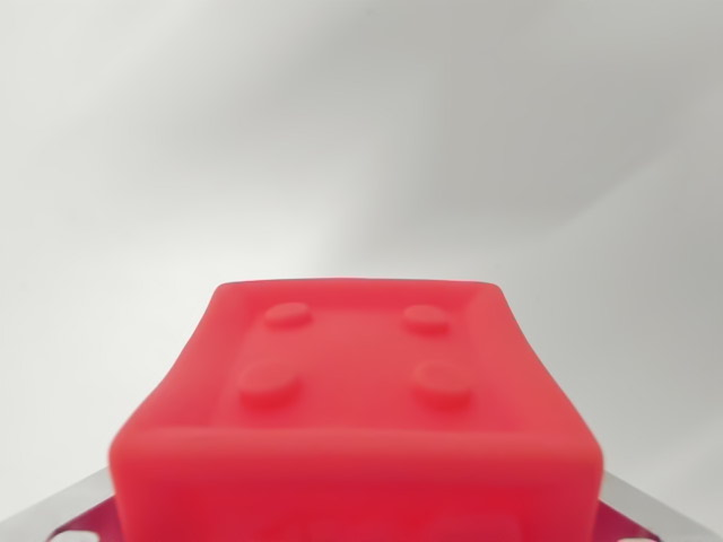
**Question:** Depth-wise, how much farther is the spot at pixel (79, 213) than the spot at pixel (395, 324)? Tell me briefly.
**Answer:** Approximately 10.8 centimeters.

**Question:** How far would I have to move to get from the spot at pixel (79, 213) to the spot at pixel (192, 276) in a straight line? Tell me briefly.
**Answer:** Approximately 4.3 centimeters.

**Question:** I want the one farther from the camera, the spot at pixel (698, 451) or the spot at pixel (131, 36). Tell me briefly.
**Answer:** The farther one is the spot at pixel (698, 451).

**Question:** Would you say the spot at pixel (192, 276) lies more than 40 centimeters from where the camera is? Answer yes or no.
**Answer:** no

**Question:** Estimate, in the real 3D scene, the distance from the spot at pixel (395, 324) to the spot at pixel (538, 244). Tell me briefly.
**Answer:** About 12.6 centimeters.

